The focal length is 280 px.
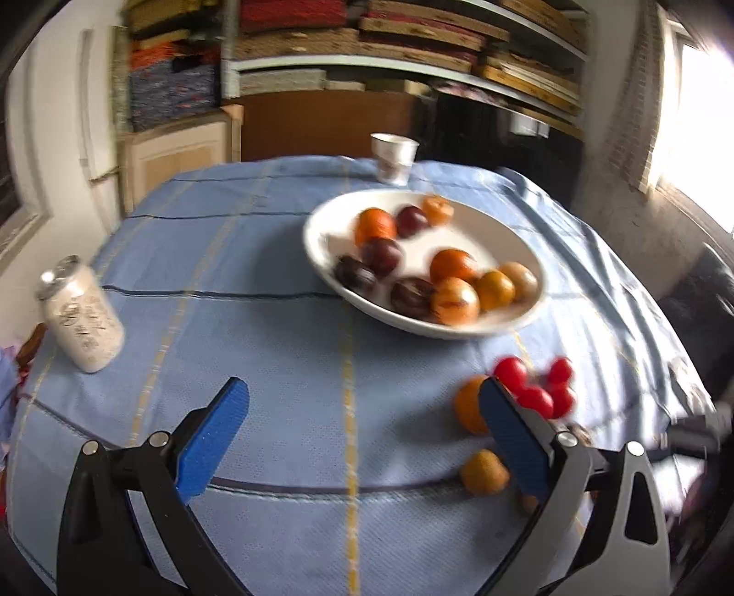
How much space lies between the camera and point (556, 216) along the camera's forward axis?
46.9 cm

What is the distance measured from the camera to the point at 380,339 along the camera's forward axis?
0.733 ft

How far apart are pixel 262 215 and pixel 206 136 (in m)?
1.013

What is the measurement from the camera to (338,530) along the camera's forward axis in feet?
0.390

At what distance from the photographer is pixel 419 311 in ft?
0.708

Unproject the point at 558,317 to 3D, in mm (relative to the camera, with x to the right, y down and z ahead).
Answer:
(217, 17, 261)

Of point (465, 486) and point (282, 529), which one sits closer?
point (282, 529)

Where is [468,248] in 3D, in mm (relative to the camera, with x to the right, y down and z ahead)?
(130, -66, 328)

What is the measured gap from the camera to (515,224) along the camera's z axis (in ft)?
1.362

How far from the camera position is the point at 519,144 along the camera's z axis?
108.2 centimetres

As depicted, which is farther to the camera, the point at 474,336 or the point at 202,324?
the point at 202,324

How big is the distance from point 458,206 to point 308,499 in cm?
37.2

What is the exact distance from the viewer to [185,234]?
0.314 meters

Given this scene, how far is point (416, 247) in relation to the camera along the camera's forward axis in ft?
1.035

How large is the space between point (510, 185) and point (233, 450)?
0.703 meters

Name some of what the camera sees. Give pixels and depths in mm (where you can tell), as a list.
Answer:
- white bowl [321,239]: 275 mm
- paper cup [395,158]: 440 mm
- white drink can [83,317]
- small yellow-brown fruit [484,472]: 130 mm

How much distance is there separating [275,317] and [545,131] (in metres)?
1.569

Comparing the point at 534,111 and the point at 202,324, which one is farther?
the point at 534,111
